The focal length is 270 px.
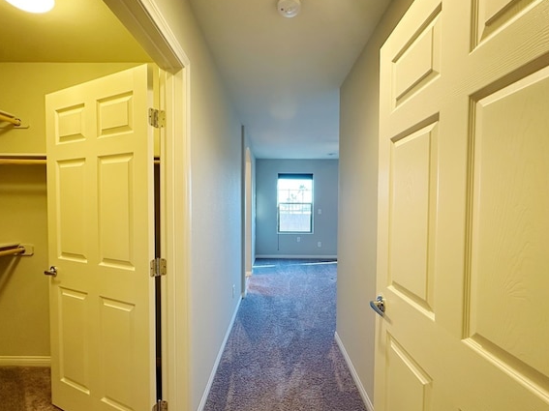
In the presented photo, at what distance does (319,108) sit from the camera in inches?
123

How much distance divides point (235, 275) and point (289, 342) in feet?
3.42

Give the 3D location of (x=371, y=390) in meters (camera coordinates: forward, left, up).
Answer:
(1.67, -0.62, -1.18)

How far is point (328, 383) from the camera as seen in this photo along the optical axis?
6.45 ft

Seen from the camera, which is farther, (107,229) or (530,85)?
(107,229)

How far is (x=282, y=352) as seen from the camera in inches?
94.0

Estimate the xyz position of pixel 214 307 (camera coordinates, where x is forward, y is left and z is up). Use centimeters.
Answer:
(210, 48, -81)

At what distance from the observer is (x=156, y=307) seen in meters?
1.43

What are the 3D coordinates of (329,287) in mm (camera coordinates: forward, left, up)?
(4391, -921, -1375)

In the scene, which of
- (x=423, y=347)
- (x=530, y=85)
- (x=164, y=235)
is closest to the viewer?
(x=530, y=85)

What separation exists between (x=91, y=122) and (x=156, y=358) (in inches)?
53.7

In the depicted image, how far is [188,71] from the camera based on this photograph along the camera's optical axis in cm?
141

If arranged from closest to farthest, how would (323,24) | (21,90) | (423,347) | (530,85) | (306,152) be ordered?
(530,85)
(423,347)
(323,24)
(21,90)
(306,152)

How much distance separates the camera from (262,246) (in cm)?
680

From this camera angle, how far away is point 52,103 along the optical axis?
5.53ft

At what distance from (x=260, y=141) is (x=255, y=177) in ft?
5.60

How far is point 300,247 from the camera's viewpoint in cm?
682

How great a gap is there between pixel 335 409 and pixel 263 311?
172cm

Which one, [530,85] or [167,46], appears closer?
[530,85]

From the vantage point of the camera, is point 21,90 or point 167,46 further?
point 21,90

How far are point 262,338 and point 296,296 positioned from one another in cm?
140

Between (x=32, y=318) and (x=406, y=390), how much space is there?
274cm

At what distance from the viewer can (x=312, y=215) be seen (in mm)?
6833
